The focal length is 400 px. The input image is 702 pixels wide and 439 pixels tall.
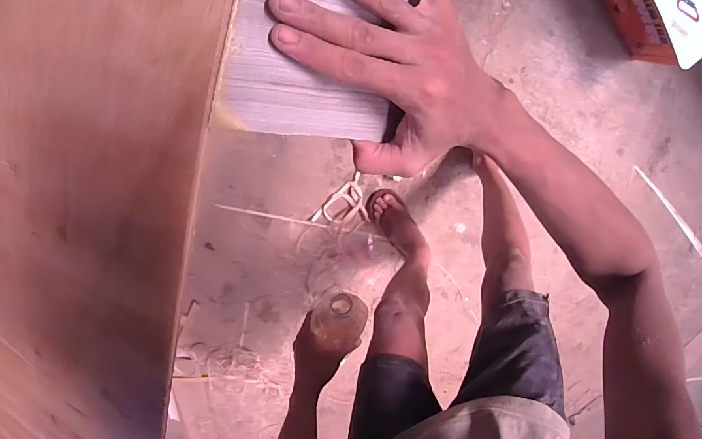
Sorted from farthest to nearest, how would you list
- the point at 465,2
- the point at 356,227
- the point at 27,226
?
1. the point at 356,227
2. the point at 465,2
3. the point at 27,226

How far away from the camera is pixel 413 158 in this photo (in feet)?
0.846

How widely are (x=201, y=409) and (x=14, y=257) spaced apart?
1.559 m

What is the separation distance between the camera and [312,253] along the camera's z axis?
1213 millimetres

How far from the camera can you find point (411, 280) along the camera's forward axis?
866mm

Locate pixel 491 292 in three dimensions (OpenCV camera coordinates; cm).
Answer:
(23.2, 11.6, 61.8)

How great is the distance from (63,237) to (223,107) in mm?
157

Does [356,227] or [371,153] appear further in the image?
[356,227]

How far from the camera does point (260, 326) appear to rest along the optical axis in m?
1.366

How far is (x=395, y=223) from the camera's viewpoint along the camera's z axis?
43.04 inches

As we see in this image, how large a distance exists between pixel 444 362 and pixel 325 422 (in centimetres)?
57.8

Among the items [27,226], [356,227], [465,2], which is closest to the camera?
[27,226]

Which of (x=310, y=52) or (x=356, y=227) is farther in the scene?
(x=356, y=227)

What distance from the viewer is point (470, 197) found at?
3.553ft

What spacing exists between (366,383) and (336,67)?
1.663 ft

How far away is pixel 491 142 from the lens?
0.269 meters

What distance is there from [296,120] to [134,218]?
0.113m

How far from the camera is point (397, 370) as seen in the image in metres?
0.579

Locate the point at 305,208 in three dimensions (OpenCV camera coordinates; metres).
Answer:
(-0.132, -0.033, 1.158)

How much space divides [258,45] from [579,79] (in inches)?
40.16

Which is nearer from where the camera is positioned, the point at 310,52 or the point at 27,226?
the point at 310,52

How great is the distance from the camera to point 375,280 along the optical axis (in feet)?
4.018

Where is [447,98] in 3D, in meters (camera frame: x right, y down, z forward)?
(0.059, -0.068, 0.224)
